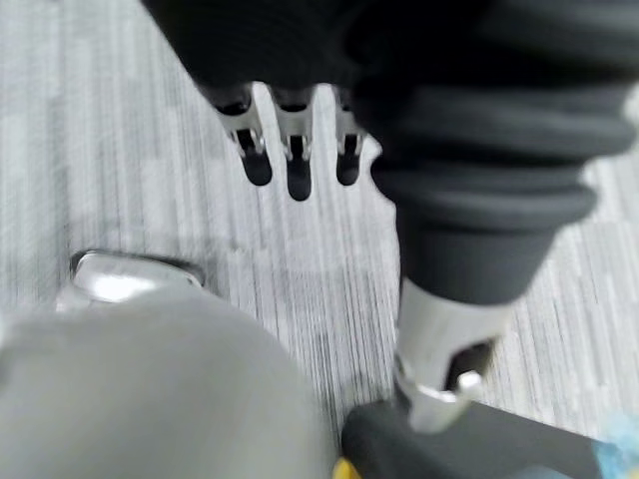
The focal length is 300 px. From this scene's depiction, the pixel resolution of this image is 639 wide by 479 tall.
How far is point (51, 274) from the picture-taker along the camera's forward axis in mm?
436

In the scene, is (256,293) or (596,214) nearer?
(256,293)

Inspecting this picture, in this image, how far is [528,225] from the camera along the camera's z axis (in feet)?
0.208

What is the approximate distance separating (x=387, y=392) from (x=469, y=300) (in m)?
0.587

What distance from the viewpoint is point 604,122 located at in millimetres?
68

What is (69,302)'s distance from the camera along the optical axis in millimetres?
436

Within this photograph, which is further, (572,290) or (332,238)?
(572,290)

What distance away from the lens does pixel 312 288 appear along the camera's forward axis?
56.4 centimetres

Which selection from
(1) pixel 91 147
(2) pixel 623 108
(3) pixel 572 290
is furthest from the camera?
(3) pixel 572 290

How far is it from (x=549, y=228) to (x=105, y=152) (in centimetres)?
60.2

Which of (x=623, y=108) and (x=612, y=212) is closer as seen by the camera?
(x=623, y=108)

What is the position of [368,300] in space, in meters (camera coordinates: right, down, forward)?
(0.080, 0.106, 0.601)

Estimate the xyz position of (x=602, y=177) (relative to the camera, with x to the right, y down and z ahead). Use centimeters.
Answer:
(82.3, -21.0, 91.3)

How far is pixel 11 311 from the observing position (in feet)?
1.353

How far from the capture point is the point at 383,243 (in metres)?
0.629

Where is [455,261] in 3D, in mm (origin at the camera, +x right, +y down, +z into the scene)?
(29, 3, 69)

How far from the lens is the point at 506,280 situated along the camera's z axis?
7.3 centimetres

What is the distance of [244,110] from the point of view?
10.7 centimetres

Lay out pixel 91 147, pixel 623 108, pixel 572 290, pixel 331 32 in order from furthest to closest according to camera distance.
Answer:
pixel 572 290
pixel 91 147
pixel 623 108
pixel 331 32

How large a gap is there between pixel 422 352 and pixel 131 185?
21.39 inches

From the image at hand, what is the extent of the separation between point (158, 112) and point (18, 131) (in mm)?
198

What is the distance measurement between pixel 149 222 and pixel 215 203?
0.105 m

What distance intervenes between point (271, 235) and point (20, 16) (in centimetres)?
53.1
